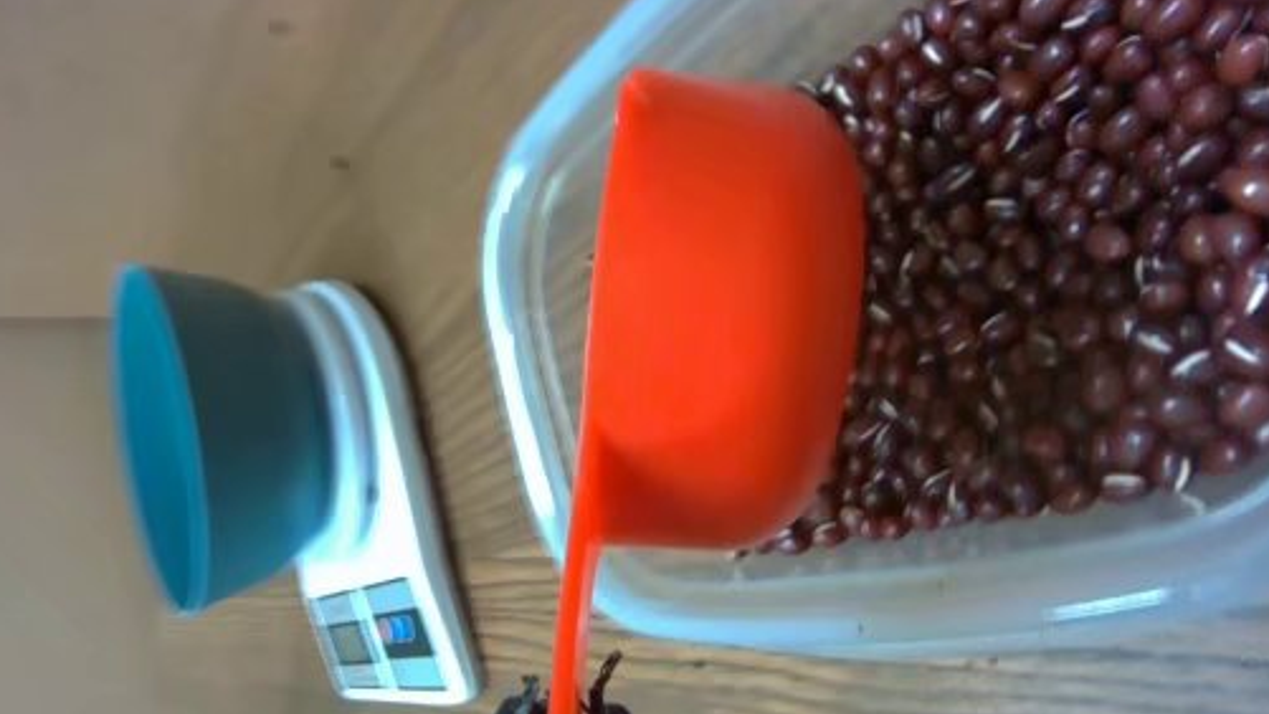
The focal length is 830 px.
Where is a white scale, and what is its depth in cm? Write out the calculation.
Pixel: (376, 573)
Edge pixels: (303, 287), (407, 702)
Apparent size = sqrt((407 - 303)^2 + (702 - 287)^2) = 428 px
Physical size ≈ 21.0 cm
Depth = focal length * physical size / apparent size = 830 * 21.0 / 428 = 40.7 cm
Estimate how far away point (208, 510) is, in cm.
32.7
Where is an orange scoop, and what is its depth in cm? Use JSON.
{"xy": [725, 315], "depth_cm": 9.2}
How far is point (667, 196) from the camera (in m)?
0.092
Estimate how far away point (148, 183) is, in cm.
72.8
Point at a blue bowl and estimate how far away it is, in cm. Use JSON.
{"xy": [219, 393], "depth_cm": 32.9}
